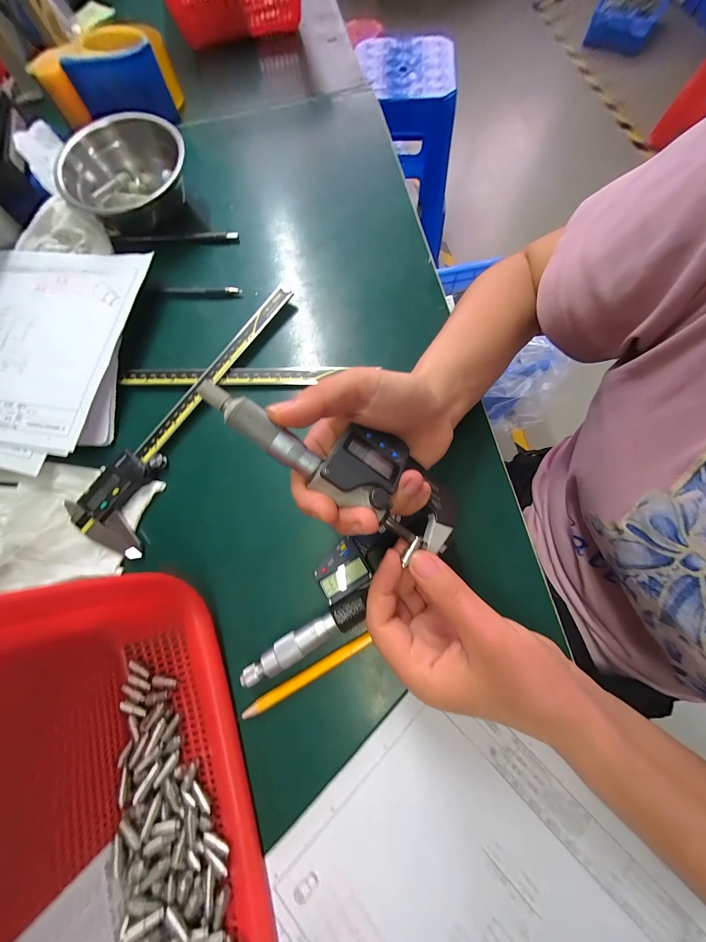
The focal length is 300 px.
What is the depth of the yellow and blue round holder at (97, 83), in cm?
35.6
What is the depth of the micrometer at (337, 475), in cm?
16.5
